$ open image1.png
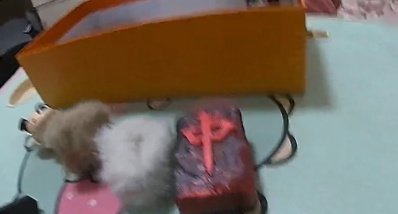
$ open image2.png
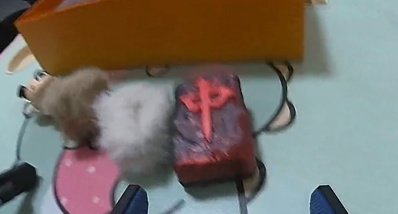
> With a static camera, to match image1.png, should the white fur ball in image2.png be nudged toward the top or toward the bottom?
toward the bottom
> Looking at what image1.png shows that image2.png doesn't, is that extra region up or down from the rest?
up
